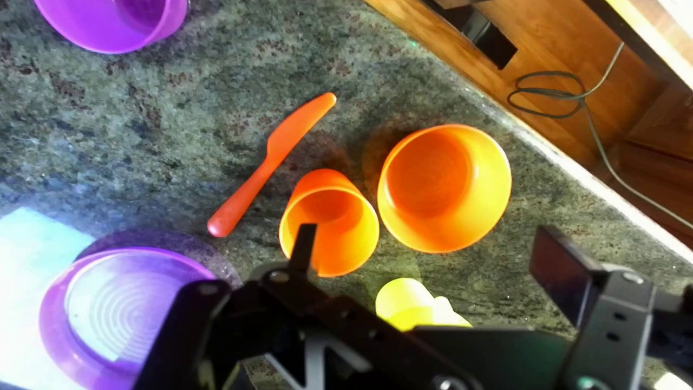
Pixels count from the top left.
Q: Estimate the camera's range to the spot at pixel x=647, y=325. Answer in meters. Round it. Digits only.
A: 0.09
Q: Estimate the camera's range to the spot at pixel x=143, y=334. Answer in meters. Round it. Digits only.
A: 0.40
Q: Estimate the camera's range to the spot at pixel x=341, y=179. Answer in meters. Round it. Digits only.
A: 0.33
Q: Estimate the camera's range to the spot at pixel x=102, y=115. Answer in meters. Round it. Digits only.
A: 0.33
Q: Estimate the camera's range to the spot at pixel x=445, y=202. Answer in meters. Round it. Digits only.
A: 0.40
Q: Estimate the camera's range to the spot at pixel x=90, y=300. Answer in meters. Round it. Digits only.
A: 0.38
Q: From this vantage point, how far off is the spot at pixel x=132, y=235 (meters)? Round it. Digits only.
A: 0.38
Q: What's the straight distance from the spot at pixel x=90, y=300 over to the spot at pixel x=341, y=179 (meters)? Round it. Digits only.
A: 0.27
